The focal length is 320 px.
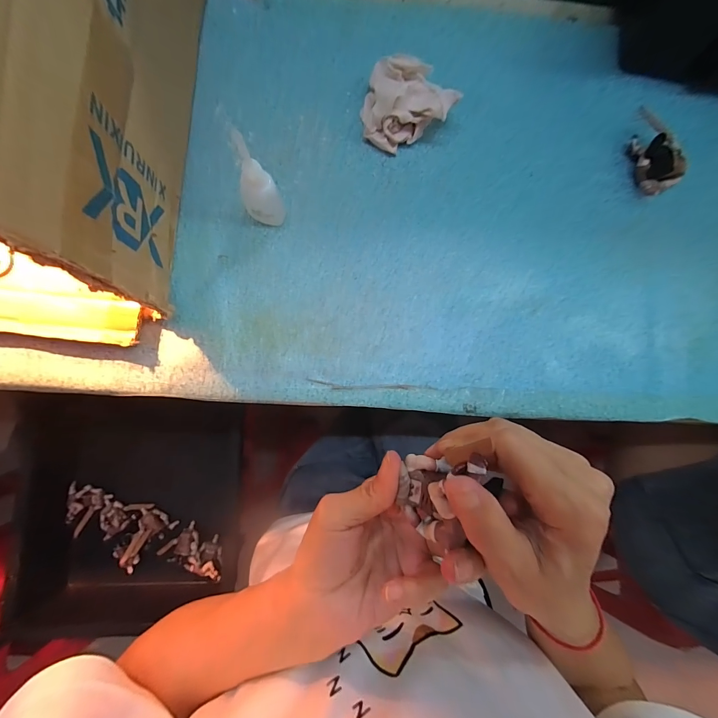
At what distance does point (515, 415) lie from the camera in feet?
0.980

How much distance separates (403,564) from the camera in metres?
0.183

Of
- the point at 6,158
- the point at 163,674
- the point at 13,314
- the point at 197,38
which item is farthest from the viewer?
the point at 197,38

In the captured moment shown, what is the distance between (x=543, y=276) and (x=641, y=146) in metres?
0.157

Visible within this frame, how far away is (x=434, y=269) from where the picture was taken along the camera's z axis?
30.5cm

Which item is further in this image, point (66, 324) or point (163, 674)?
point (66, 324)

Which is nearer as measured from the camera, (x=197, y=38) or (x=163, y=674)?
(x=163, y=674)

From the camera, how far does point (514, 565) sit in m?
0.138

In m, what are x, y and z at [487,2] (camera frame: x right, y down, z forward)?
(0.132, -0.367, 0.330)

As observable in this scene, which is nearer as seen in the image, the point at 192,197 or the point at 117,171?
the point at 117,171

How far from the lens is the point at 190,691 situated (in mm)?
218

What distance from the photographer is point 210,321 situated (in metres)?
0.284

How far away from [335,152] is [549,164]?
215 mm

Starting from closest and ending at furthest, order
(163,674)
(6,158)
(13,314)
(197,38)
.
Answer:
1. (6,158)
2. (163,674)
3. (13,314)
4. (197,38)

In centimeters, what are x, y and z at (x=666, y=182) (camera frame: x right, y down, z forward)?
(29.9, -17.1, 31.2)

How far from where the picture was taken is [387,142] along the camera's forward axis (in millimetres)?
301

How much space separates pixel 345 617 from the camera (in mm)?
170

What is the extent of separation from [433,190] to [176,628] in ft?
1.415

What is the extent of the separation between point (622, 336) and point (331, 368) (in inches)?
10.85

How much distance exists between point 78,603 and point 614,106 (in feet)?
3.358

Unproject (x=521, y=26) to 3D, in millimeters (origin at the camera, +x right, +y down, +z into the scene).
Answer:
(167, -341, 329)

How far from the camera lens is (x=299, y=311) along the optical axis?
29.3cm

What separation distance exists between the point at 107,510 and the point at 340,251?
0.582 m
